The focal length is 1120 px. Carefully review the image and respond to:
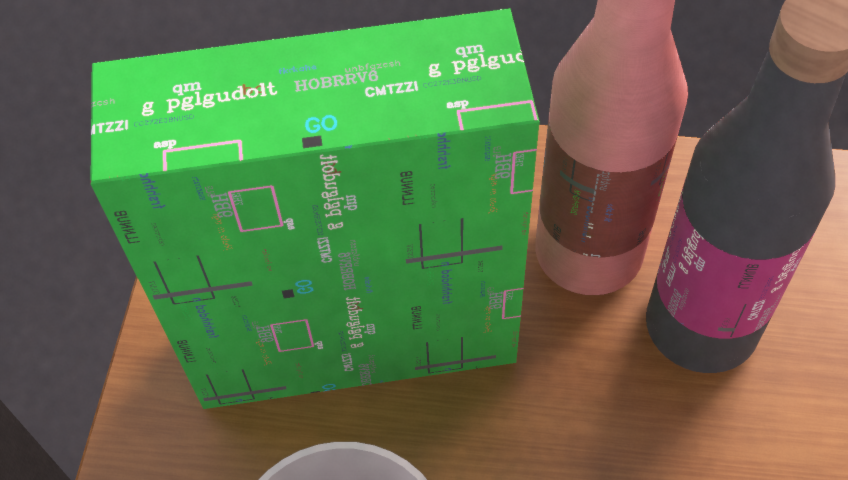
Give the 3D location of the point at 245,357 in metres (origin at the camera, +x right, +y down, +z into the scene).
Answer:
(-0.085, 0.056, 0.529)

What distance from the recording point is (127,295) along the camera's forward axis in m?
1.628

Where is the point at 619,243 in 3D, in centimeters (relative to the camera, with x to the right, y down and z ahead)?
(9.7, 0.2, 55.6)

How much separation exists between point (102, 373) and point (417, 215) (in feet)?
4.001

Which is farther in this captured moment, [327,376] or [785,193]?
[327,376]

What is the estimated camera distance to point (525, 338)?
58.8 centimetres

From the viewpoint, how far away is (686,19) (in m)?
1.876

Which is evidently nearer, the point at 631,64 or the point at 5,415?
the point at 631,64

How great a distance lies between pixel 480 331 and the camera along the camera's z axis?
0.543m

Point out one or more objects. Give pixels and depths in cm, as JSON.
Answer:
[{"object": "box", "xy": [325, 202], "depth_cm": 42.9}]

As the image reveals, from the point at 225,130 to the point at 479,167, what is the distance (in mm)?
96

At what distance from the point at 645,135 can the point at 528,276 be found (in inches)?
5.77

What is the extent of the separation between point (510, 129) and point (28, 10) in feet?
5.645

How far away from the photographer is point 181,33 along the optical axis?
6.208ft

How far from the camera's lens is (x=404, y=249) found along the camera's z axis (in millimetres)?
467

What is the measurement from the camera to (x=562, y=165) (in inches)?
20.41

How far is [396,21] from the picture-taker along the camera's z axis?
1.892 metres

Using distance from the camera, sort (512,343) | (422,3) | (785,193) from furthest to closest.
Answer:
(422,3) > (512,343) > (785,193)
